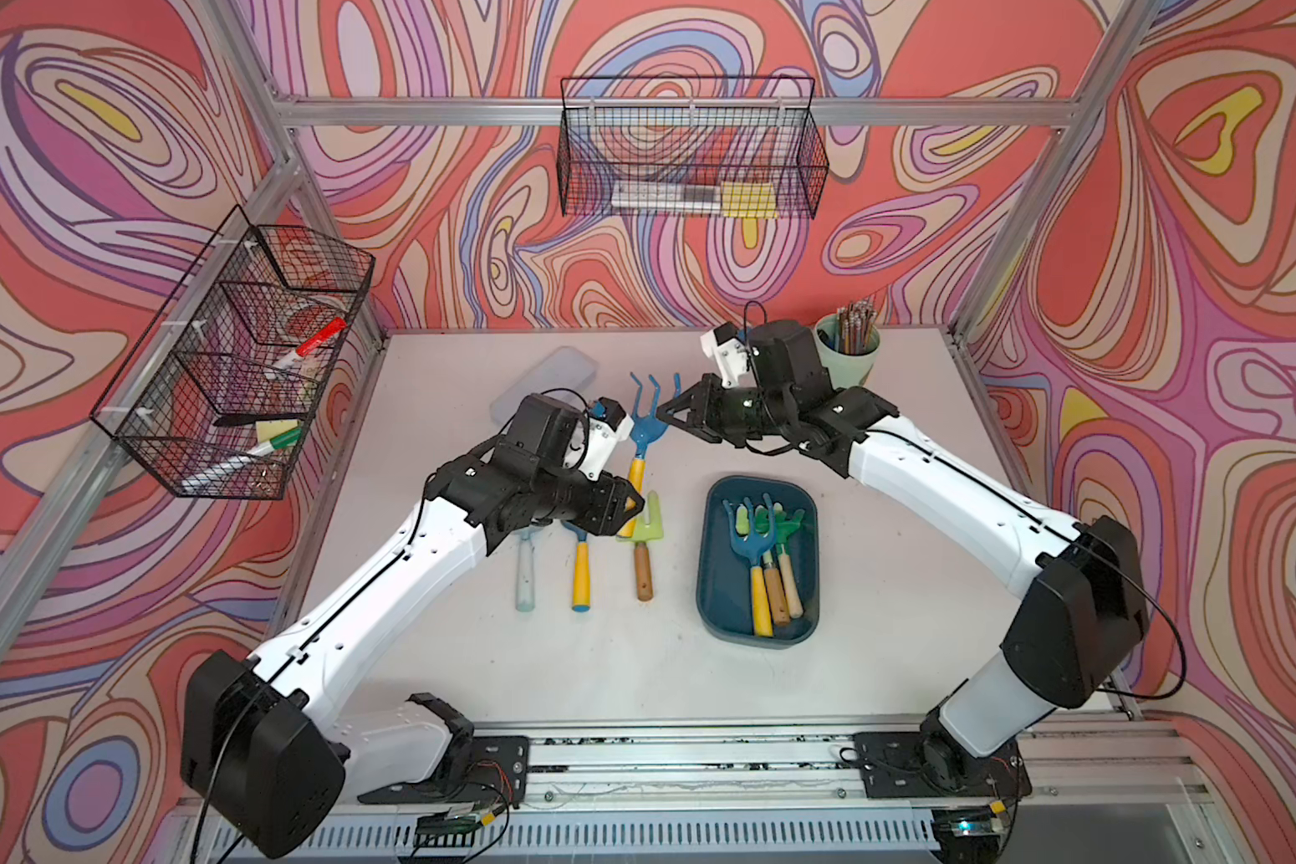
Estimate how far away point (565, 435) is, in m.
0.62
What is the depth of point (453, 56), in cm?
87.6
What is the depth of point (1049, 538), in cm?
46.4
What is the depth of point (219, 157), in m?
0.82
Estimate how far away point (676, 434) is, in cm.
76.2
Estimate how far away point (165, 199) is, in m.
0.72
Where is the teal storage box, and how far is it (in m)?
(724, 603), 0.870 m
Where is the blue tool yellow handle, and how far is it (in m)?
(753, 545), 0.926 m
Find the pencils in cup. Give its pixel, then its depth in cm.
(855, 320), 99.5 cm
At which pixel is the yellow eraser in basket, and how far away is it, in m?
(759, 194), 0.927 m
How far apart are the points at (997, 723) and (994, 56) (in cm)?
87.4
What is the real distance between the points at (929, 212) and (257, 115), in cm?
107.6
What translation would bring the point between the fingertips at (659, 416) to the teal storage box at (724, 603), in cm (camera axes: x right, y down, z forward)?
9.5, 26.9, 8.1
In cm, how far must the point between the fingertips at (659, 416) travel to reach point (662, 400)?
2.2
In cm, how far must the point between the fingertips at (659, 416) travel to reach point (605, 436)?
10.4
